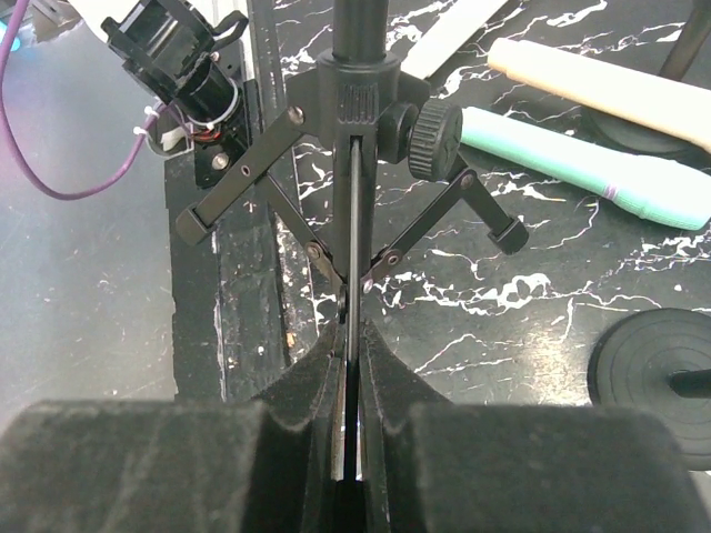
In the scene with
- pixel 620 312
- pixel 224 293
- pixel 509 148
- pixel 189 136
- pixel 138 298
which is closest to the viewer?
pixel 620 312

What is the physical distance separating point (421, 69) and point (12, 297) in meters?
0.543

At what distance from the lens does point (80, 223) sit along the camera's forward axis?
52.5 centimetres

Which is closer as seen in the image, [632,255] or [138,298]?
[632,255]

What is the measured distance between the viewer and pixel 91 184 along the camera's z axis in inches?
21.20

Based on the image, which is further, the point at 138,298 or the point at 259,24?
the point at 259,24

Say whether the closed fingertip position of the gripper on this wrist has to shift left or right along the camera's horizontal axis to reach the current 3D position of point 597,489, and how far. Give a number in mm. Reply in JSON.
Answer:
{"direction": "right", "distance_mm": 18}

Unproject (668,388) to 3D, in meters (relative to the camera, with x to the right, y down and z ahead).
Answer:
(0.213, 0.080, 0.294)

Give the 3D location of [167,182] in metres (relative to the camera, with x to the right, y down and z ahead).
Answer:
(-0.218, -0.102, 0.501)

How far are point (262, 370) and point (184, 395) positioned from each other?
0.084 m

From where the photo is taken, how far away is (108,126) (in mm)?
560

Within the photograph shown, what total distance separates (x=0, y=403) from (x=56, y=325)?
10.4cm

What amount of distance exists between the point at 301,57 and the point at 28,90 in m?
0.443

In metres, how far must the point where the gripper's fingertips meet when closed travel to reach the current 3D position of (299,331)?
0.271

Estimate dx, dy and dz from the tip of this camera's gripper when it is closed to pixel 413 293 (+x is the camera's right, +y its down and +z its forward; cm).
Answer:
(5.2, 0.0, 23.3)

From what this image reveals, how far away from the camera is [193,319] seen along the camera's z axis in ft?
1.441

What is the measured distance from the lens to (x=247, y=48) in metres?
0.525

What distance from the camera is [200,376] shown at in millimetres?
419

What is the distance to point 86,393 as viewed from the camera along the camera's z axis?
45.4cm

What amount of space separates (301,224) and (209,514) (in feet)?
0.480

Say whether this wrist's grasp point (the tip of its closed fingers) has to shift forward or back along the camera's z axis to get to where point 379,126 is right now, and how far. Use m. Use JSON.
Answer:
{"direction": "back", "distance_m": 0.025}

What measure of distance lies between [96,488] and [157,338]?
460mm

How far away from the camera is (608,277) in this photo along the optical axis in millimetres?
341

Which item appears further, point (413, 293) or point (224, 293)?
point (224, 293)

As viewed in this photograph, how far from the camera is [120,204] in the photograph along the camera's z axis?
1.686 feet

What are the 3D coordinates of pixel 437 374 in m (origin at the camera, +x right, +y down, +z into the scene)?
(0.067, 0.085, 0.358)

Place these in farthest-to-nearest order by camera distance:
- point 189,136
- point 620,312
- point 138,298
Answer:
point 189,136, point 138,298, point 620,312
